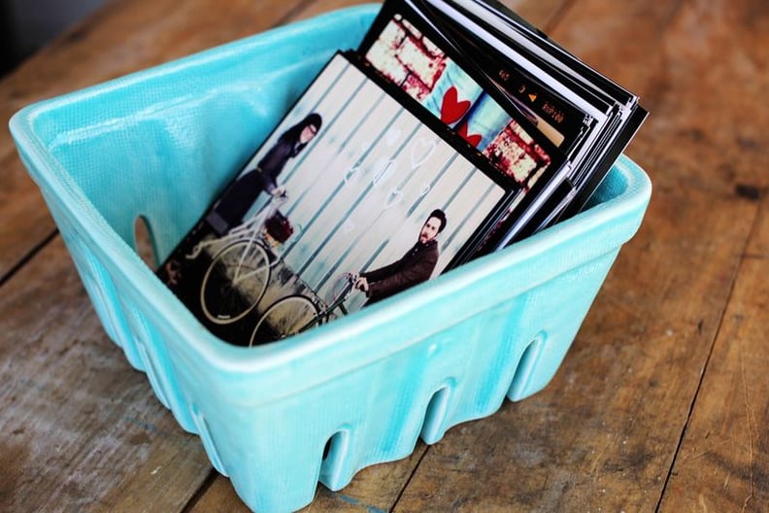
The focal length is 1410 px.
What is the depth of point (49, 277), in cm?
40.9
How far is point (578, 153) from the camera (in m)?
0.35
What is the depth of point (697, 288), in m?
0.42
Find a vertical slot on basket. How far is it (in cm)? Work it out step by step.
Location: (526, 367)
Opposite edges: (512, 399), (541, 333)
Apparent size = sqrt((541 - 512)^2 + (399 - 333)^2) = 72 px
Physical size ≈ 1.9 cm
Distance = focal length * physical size / apparent size = 1410 * 1.9 / 72 = 37.2 cm
